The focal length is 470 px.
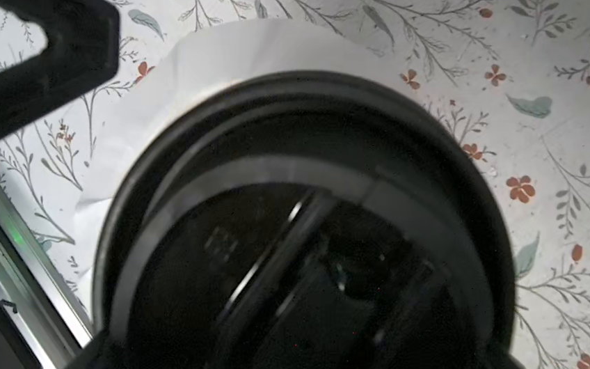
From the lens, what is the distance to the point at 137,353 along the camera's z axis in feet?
0.330

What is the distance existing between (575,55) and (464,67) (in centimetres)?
7.0

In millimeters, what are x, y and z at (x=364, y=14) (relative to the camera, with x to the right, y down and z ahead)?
(47, -107, 299)

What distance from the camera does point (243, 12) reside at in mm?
308

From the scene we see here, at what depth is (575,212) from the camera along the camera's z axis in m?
0.298

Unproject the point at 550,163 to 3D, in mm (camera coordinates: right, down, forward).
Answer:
(161, -14, 297)

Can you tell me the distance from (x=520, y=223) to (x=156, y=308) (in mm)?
265

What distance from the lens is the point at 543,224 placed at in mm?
301

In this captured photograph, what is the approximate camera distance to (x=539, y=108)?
11.57 inches

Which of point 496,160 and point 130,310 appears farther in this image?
point 496,160

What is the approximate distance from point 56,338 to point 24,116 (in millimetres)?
307

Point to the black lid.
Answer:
(302,296)

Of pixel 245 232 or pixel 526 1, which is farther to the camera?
pixel 526 1

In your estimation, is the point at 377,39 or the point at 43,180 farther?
the point at 43,180

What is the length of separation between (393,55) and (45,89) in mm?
252

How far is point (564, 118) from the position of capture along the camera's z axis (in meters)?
0.293

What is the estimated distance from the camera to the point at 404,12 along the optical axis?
11.68 inches

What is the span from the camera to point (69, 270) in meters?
0.339
